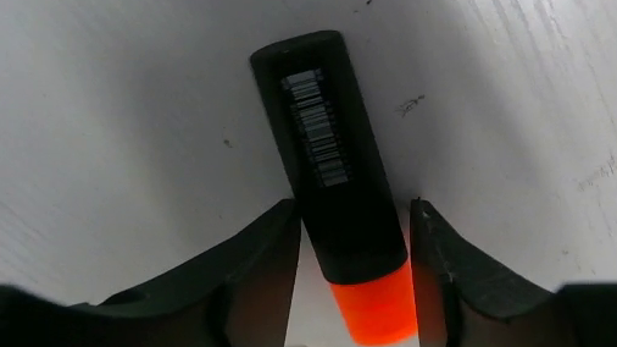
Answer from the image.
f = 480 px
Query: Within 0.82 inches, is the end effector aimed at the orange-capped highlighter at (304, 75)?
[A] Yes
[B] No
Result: [B] No
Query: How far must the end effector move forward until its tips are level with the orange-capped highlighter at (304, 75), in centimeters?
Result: 0.7 centimeters
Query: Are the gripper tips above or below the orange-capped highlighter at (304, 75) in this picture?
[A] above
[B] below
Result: [B] below
